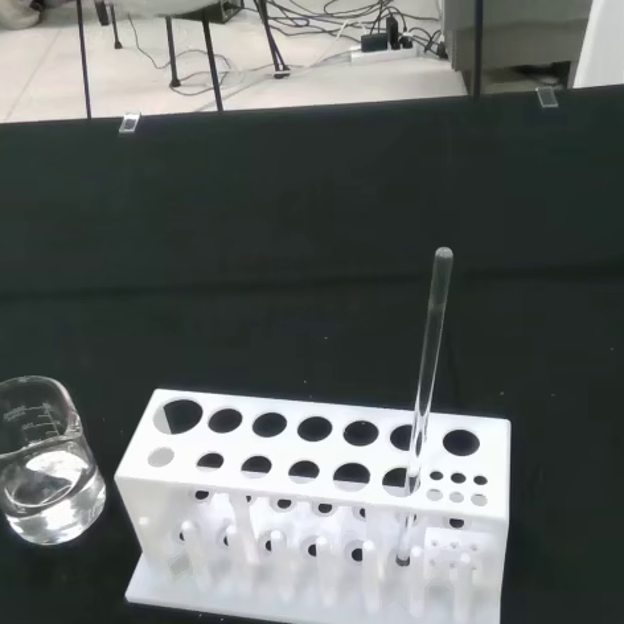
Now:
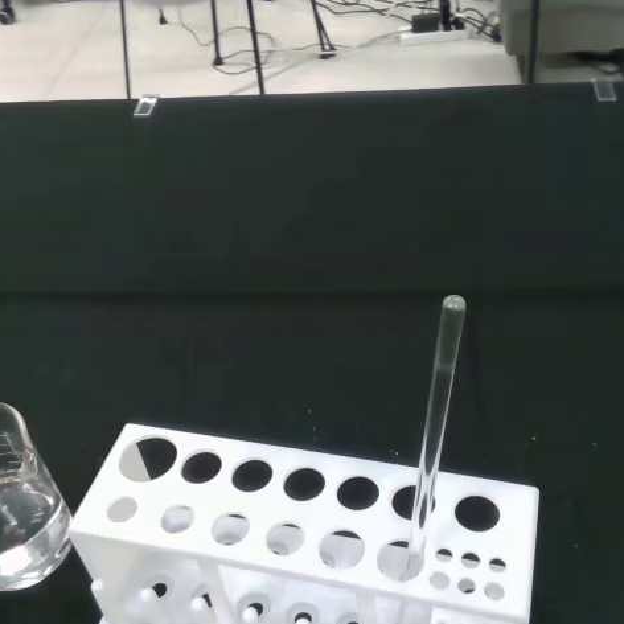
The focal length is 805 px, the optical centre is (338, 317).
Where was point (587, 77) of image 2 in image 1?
[530, 87]
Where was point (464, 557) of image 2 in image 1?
[453, 476]
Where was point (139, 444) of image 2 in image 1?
[166, 407]
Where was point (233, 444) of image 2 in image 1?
[250, 401]
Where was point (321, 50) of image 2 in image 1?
[276, 70]
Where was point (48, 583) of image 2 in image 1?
[86, 536]
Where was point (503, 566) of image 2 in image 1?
[485, 481]
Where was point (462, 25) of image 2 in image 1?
[409, 44]
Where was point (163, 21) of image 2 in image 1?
[118, 46]
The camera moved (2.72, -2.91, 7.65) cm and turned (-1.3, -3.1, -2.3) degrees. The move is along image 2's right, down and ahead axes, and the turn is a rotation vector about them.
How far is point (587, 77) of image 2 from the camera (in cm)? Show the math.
Match in image 1: (530, 87)
Lens distortion: small
With the camera's turn undone = (530, 87) rotated by (1.3, 3.1, 2.3) degrees = (588, 72)
Shift in y = 72 - 77 = -5 px, too small to triangulate
Depth ≈ 233.1 cm
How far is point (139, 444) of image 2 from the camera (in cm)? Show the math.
Match in image 1: (166, 407)
Lens distortion: small
With the camera's turn undone = (166, 407) rotated by (1.3, 3.1, 2.3) degrees = (208, 382)
Shift in x = 208 - 139 = 69 px
Pixels from centre = 208 - 338 = -130 px
Depth = (focal length * move right - pixels from centre * move ahead) / shift = (805 * 2.72 - (-130) * 7.65) / 69 = (2189.6 - (-994.5)) / 69 = 3184.1 / 69 = 46.1 cm
